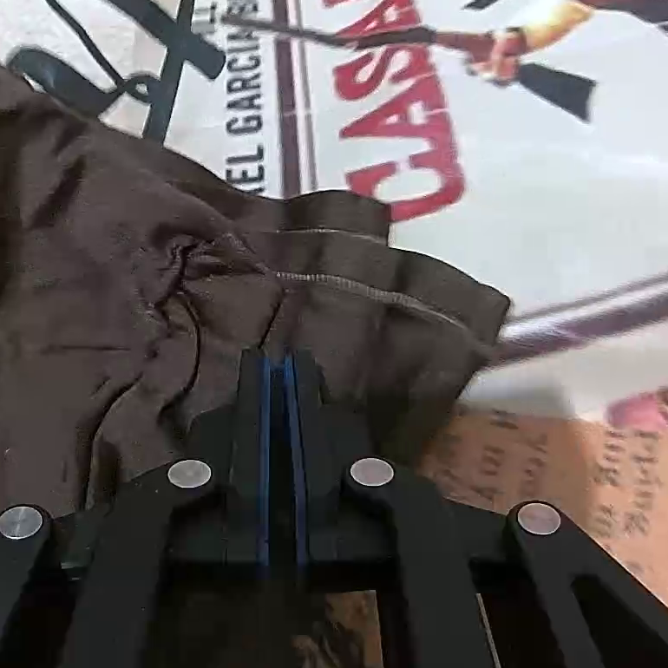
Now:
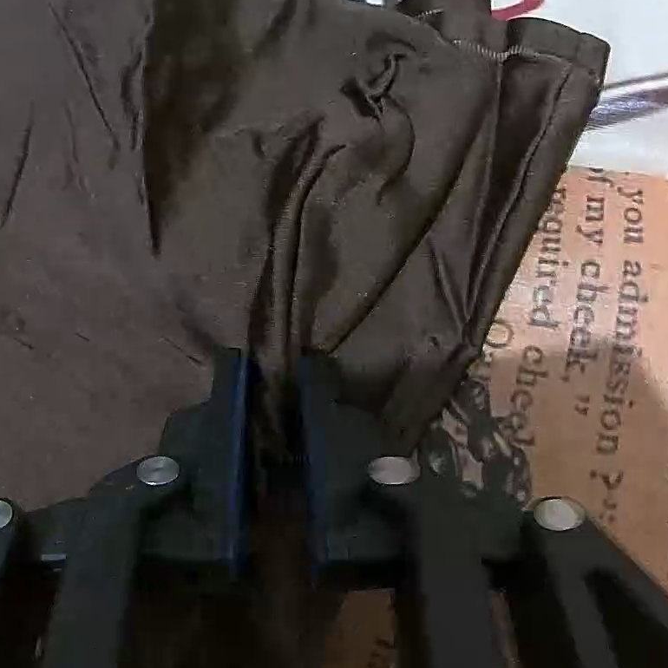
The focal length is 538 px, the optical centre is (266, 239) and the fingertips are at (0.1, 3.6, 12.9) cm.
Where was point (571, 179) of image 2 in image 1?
[469, 427]
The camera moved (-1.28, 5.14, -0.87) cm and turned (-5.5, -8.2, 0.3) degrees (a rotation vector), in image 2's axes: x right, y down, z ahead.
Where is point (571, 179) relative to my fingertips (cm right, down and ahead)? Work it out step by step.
Match in image 1: (469, 427)
Lens distortion: too large to triangulate
Depth by eye ≈ 12.8 cm
Right of the camera ≈ 8.2 cm
Down from the camera ≈ -1.6 cm
From the fingertips = (right, down, depth) - fingertips = (8.2, -1.6, 12.8) - (0.1, 3.6, 12.9) = (8.1, -5.2, -0.1) cm
Between the fingers? no
